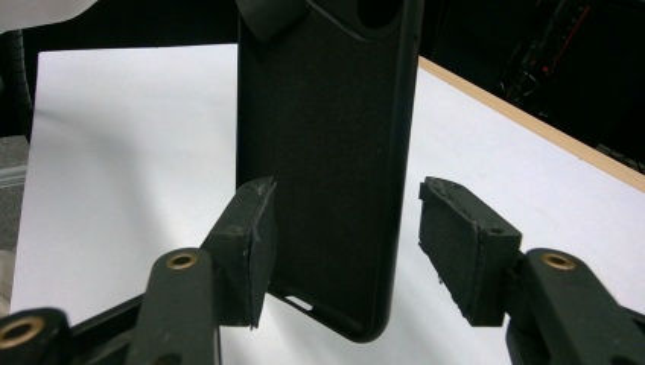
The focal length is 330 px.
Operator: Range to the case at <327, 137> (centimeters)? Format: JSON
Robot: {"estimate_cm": 11.9}
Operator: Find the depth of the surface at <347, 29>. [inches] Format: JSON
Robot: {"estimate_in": 4.3}
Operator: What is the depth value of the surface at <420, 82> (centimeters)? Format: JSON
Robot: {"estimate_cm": 47.8}
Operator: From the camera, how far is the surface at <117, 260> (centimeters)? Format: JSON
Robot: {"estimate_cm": 19.8}
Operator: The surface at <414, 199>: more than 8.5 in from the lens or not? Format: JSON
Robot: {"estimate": true}
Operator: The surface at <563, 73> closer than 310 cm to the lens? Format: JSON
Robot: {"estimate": true}
